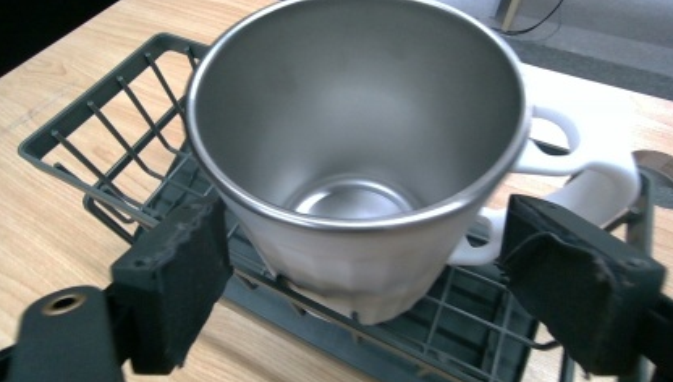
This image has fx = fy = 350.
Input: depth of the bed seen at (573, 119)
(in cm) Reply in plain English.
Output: This image doesn't seem to have a bed in it.
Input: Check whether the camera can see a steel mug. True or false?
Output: True.
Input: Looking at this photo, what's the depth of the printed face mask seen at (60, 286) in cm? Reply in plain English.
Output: I can't see the printed face mask here.
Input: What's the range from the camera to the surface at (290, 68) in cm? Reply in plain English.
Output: 12.7 cm from the camera.
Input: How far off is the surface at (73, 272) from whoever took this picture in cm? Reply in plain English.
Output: 22.5 cm, roughly.
